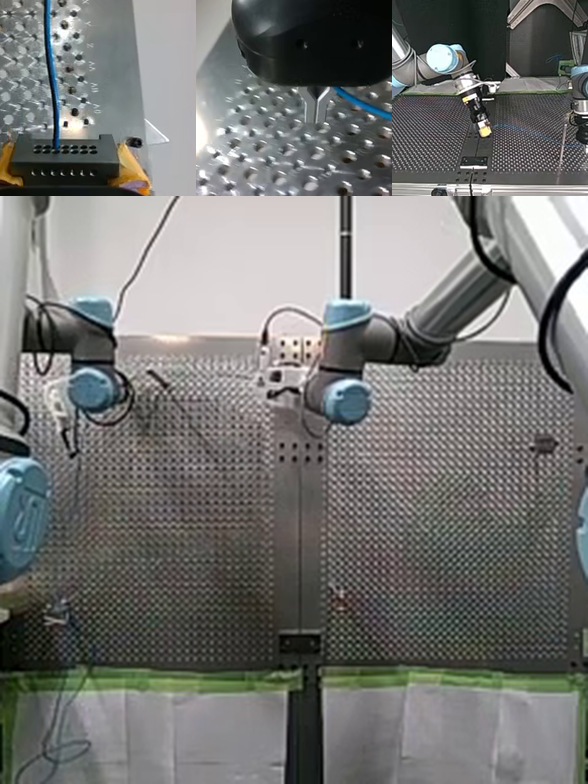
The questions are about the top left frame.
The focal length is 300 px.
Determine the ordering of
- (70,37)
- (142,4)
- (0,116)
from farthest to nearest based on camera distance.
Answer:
(142,4), (70,37), (0,116)

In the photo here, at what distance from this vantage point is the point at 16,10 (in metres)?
0.262

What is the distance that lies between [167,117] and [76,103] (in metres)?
0.112

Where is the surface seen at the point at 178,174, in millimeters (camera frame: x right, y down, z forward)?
(87, 84, 343)

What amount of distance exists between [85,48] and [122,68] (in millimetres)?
42

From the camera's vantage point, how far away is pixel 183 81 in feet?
1.125

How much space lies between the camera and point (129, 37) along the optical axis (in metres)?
0.304

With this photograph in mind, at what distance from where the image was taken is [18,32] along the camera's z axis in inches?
10.31

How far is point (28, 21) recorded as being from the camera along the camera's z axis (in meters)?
0.266

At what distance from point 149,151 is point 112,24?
139mm

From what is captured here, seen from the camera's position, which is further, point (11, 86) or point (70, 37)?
point (70, 37)

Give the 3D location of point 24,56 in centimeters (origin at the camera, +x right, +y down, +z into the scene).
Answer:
(-6.4, -3.6, 26.3)

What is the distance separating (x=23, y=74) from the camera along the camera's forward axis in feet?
0.861

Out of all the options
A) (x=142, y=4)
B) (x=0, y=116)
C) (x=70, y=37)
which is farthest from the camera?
(x=142, y=4)

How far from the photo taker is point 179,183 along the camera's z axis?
345mm

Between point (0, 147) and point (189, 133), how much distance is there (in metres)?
0.207

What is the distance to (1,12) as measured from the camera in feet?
0.845

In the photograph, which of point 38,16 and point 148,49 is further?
point 148,49

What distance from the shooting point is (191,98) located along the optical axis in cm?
34.6

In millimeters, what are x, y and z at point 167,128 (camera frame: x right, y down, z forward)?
(74, 33, 338)

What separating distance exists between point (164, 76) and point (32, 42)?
146mm

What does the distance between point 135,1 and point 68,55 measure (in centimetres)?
9.8

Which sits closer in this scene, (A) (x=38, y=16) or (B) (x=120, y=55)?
(A) (x=38, y=16)
